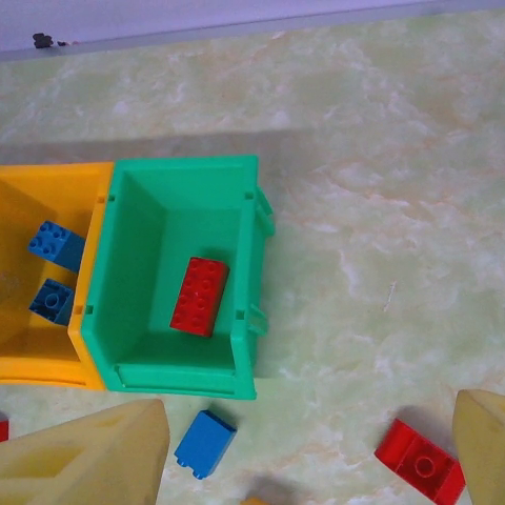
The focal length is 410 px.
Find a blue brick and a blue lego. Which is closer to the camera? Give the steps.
Blue brick: pixel (54, 299), depth ≈ 37.1 cm
Blue lego: pixel (206, 441), depth ≈ 31.6 cm
Comparison: 31.6 < 37.1
Closer: blue lego
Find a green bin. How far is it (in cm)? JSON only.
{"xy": [176, 209], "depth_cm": 39.5}
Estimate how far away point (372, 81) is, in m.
0.41
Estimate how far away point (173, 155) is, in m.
0.42
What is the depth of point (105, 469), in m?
0.07
